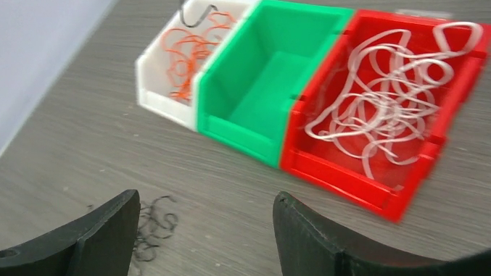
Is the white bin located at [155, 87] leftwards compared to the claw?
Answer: yes
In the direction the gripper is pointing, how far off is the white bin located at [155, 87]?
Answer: about 29.6 centimeters
